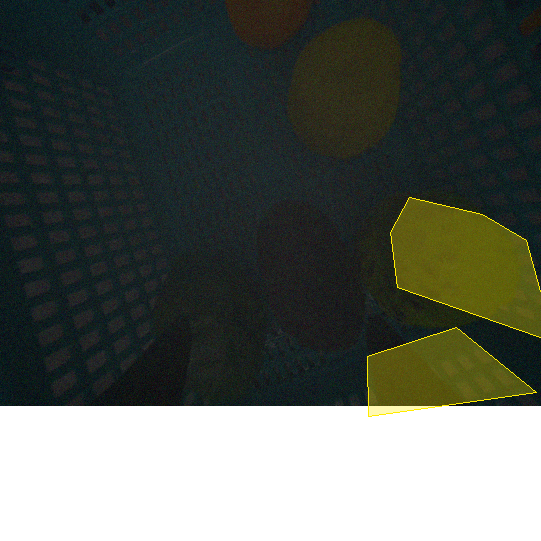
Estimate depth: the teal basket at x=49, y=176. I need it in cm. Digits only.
13.1
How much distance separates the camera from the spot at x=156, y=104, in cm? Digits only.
19.9
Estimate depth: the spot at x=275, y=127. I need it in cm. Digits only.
18.0
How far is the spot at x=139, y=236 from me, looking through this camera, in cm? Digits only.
16.6
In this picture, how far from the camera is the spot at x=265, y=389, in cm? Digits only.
17.9
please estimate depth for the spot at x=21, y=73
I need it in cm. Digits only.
13.7
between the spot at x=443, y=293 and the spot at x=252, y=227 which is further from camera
spot at x=252, y=227
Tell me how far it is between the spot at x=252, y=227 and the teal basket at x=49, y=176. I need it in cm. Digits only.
12.4
